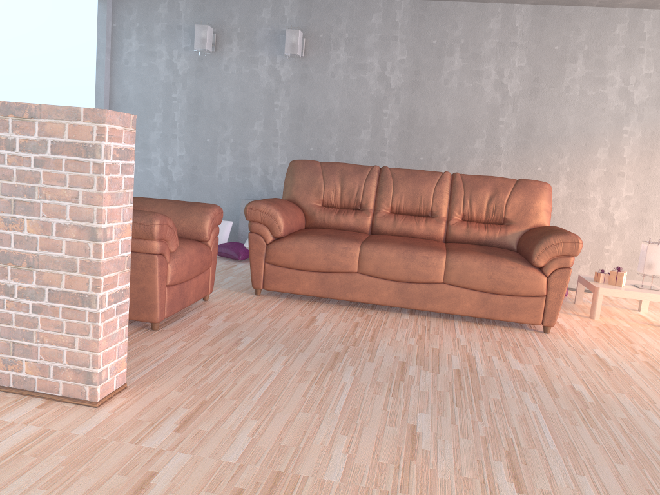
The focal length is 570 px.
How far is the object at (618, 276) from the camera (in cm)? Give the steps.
Edges: (617, 266), (617, 286)
Actual size ≈ 14.9 cm
Size in the image = 286 − 266 = 20 px
Distance from the camera = focal length × actual size / size in the image = 570 × 14.9 / 20 = 424.6 cm
